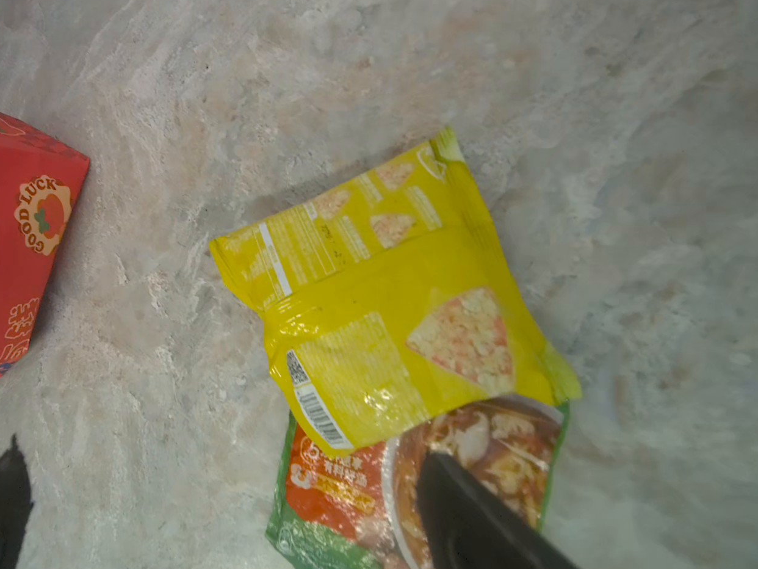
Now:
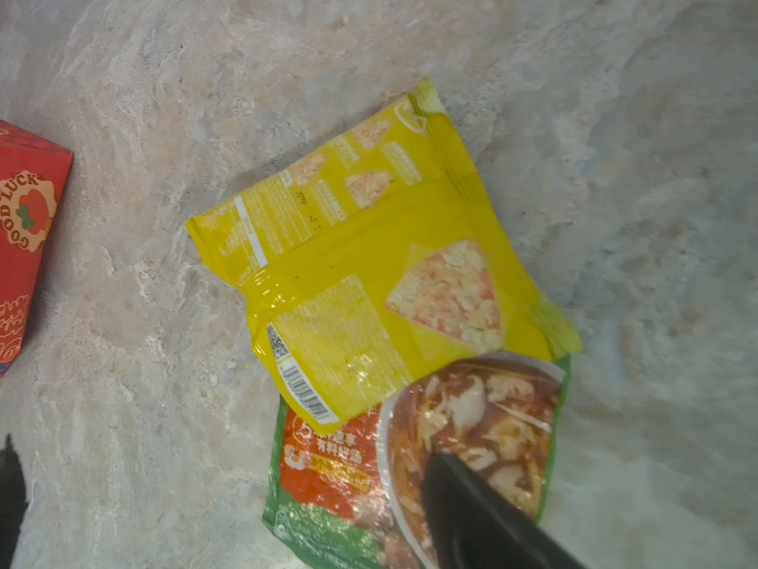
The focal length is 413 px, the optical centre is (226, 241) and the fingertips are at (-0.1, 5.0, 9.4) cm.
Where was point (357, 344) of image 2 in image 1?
[377, 378]
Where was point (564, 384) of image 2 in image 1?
[562, 427]
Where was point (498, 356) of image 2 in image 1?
[505, 397]
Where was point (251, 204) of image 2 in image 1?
[276, 232]
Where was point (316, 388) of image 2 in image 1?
[333, 415]
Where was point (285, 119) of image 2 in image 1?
[307, 149]
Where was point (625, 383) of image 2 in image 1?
[617, 428]
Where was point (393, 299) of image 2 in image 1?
[414, 339]
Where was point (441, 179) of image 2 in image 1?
[459, 226]
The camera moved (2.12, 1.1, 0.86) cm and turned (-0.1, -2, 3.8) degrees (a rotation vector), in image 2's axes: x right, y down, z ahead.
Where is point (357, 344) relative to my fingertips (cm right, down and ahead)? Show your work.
Match in image 1: (377, 378)
Lens distortion: small
Without the rotation = (377, 378) rotated by (0.1, 2, -3.8) degrees = (402, 368)
Parallax in x = 402 − 357 = 45 px
Pixels from centre = 402 − 226 = 176 px
Depth = (focal length × move right − pixels from centre × move ahead) ÷ parallax = (413 × 2.12 − 176 × 0.86) ÷ 45 = (875.56 − 151.36) ÷ 45 = 724.2 ÷ 45 = 16.1 cm
Right of the camera ≈ 5.2 cm
Down from the camera ≈ 3.8 cm
Offset = (right, down, depth) − fingertips = (5.2, 3.8, 16.1) − (-0.1, 5.0, 9.4) = (5.3, -1.2, 6.7) cm
Between the fingers? no
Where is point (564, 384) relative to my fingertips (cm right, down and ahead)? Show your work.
Match in image 1: (562, 427)
Lens distortion: small
Without the rotation = (562, 427) rotated by (0.1, 2, -3.8) degrees = (598, 408)
Parallax in x = 598 − 564 = 34 px
Pixels from centre = 598 − 226 = 372 px
Depth = (focal length × move right − pixels from centre × move ahead) ÷ parallax = (413 × 2.12 − 372 × 0.86) ÷ 34 = (875.56 − 319.92) ÷ 34 = 555.64 ÷ 34 = 16.3 cm
Right of the camera ≈ 13.4 cm
Down from the camera ≈ 5.4 cm
Offset = (right, down, depth) − fingertips = (13.4, 5.4, 16.3) − (-0.1, 5.0, 9.4) = (13.5, 0.4, 6.9) cm
Between the fingers? no
